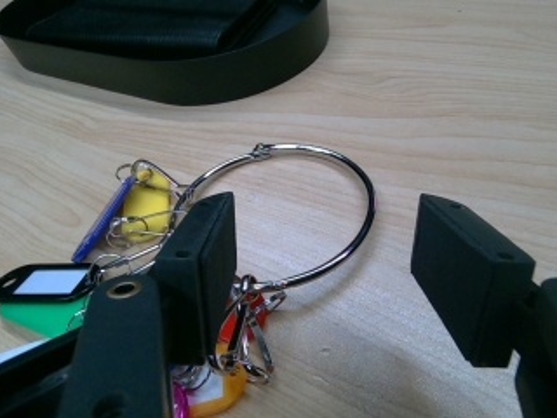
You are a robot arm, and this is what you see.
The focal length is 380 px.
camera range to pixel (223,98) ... 23 centimeters
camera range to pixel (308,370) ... 12 centimeters
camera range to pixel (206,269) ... 7 centimeters
